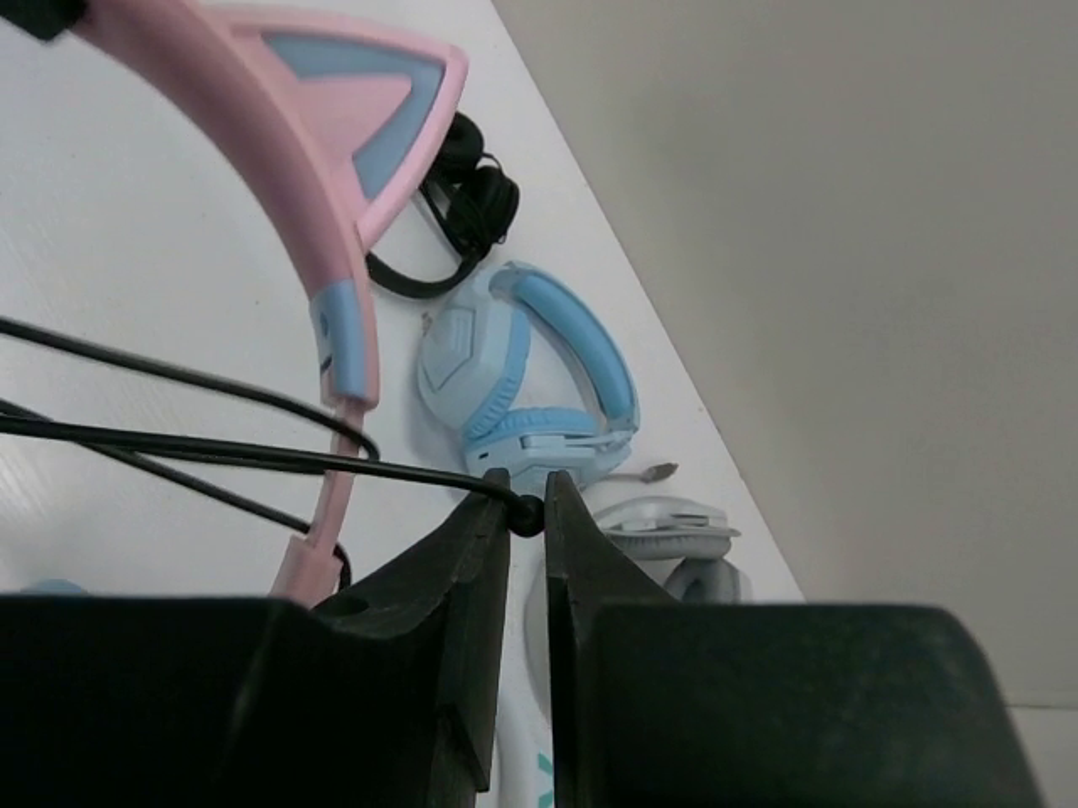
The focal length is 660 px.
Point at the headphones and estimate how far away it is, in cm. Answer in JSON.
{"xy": [474, 352], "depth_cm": 45.4}
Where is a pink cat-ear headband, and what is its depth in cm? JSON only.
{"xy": [327, 108], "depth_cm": 12.8}
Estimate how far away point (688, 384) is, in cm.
77.3
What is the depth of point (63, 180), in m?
0.393
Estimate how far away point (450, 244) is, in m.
0.585
